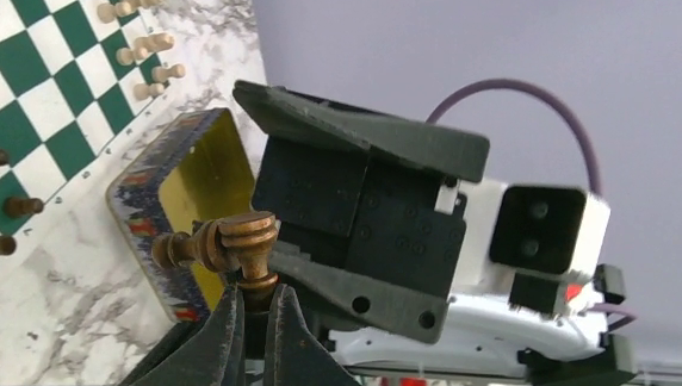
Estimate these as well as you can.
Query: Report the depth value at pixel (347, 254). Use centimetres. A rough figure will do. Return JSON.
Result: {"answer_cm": 24}
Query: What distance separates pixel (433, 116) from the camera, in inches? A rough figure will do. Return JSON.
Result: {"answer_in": 30}
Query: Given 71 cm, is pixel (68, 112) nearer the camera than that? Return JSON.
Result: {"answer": true}
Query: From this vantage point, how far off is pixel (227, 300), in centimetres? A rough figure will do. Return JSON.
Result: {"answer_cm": 12}
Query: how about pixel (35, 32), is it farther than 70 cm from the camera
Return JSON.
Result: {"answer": false}
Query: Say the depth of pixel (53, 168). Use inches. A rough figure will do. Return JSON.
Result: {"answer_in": 15}
